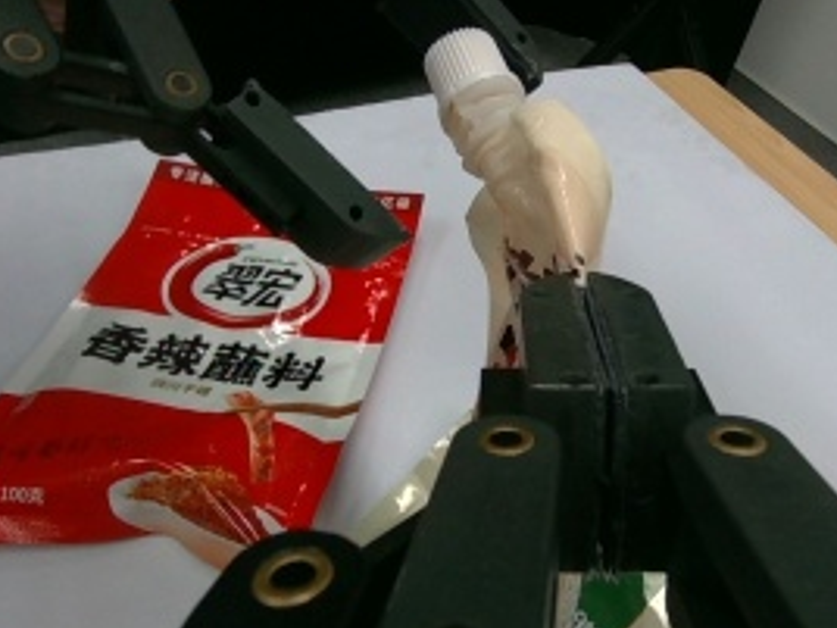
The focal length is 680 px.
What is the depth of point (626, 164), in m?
0.478
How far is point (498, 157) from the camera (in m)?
0.108
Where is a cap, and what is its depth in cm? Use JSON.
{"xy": [460, 64], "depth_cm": 12.4}
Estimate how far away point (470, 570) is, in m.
0.053
